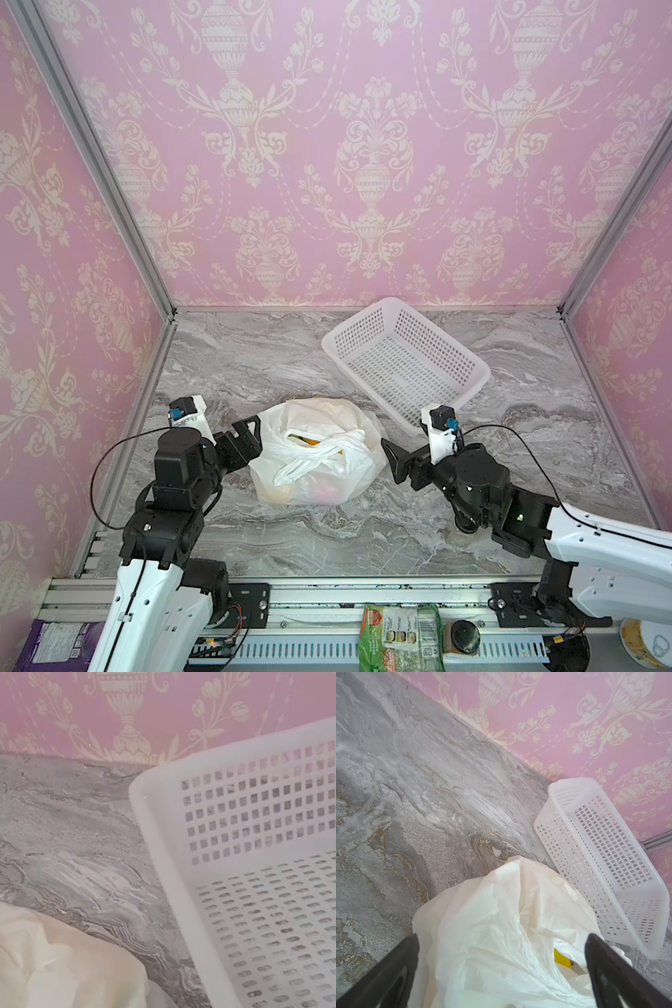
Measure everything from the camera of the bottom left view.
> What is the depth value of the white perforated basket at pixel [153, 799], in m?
About 0.410 metres from the camera.
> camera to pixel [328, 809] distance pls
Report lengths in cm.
It's about 46.9 centimetres away.
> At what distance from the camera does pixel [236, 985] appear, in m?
Around 0.349 metres.
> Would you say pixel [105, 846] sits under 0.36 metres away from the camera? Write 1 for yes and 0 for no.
0
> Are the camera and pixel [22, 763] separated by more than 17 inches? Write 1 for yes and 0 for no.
1
